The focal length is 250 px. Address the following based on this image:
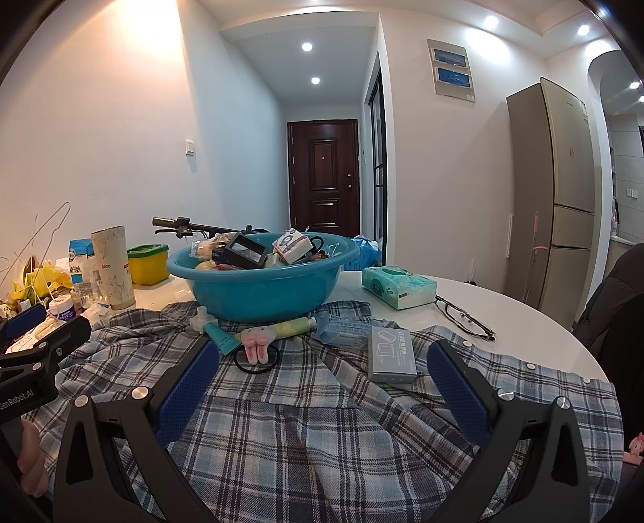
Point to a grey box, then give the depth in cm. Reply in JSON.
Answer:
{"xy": [391, 354], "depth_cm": 23.7}

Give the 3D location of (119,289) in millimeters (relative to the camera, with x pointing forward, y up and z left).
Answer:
(380, -41, 411)

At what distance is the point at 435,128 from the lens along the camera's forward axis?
1.299 metres

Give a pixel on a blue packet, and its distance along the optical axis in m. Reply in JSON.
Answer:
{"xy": [346, 332], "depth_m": 0.283}

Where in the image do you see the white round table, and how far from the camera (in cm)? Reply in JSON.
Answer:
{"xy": [503, 314], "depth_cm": 34.6}

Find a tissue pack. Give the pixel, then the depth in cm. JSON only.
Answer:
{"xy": [399, 288], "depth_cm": 38.4}

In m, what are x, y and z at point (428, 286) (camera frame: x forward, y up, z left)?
(0.402, -0.031, -0.187)

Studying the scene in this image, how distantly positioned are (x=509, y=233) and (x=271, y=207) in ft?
8.710

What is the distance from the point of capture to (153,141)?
90.2 cm

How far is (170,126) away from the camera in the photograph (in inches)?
39.46

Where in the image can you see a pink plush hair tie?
[258,346]

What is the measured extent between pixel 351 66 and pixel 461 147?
1832 mm

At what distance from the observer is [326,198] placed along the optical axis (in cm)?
408.4

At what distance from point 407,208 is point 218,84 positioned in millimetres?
1700

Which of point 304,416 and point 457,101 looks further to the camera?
point 457,101

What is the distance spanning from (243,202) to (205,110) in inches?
38.55

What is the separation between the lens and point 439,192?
4.686 ft

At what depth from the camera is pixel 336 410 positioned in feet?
0.631

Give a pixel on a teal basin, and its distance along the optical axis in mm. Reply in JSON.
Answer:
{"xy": [262, 290], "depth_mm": 308}

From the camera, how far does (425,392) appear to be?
0.201 meters

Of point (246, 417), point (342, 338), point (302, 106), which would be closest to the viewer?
point (246, 417)

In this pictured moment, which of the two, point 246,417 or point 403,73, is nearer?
point 246,417

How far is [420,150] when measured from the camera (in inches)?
53.68
